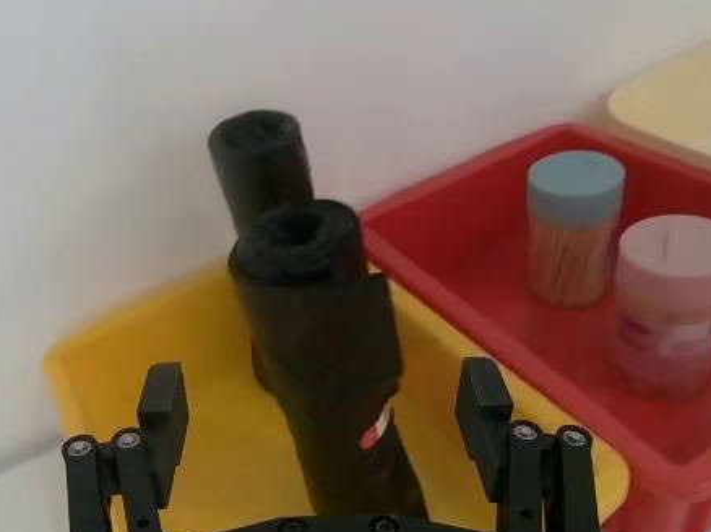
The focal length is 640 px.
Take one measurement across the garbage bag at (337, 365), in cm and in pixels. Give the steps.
Physical span ≈ 5.1 cm
Opposite edges: (268, 388), (398, 346)
Span in the image = sqrt((398 - 268)^2 + (388 - 346)^2) = 137 px
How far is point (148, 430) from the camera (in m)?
0.16
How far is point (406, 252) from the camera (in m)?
0.42
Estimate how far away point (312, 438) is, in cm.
24.3
